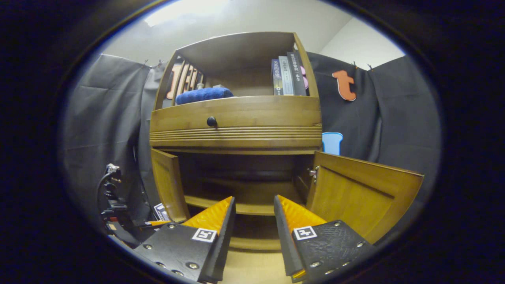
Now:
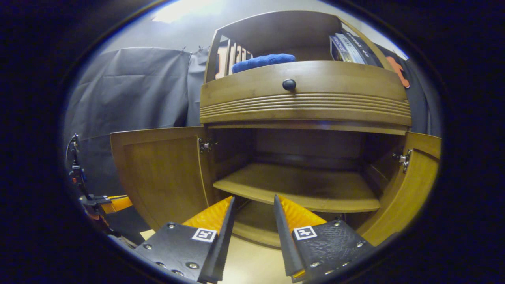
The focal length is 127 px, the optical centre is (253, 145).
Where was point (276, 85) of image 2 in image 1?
[204, 120]
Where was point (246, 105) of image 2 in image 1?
[183, 135]
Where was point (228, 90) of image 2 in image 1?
[171, 120]
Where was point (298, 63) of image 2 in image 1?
[223, 99]
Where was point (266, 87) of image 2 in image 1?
[197, 121]
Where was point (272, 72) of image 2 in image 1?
[203, 108]
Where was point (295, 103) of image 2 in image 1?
[216, 135]
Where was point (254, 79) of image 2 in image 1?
[189, 113]
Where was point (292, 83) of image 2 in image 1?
[214, 120]
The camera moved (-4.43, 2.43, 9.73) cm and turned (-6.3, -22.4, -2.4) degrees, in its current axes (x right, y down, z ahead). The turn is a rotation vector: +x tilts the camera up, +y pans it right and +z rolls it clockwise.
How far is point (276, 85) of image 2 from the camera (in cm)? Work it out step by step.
Same point in image 1: (204, 120)
Lens distortion: too large to triangulate
Depth by eye ~ 22.9 cm
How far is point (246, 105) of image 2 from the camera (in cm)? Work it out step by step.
Same point in image 1: (183, 135)
Lens distortion: too large to triangulate
Depth by eye ~ 27.0 cm
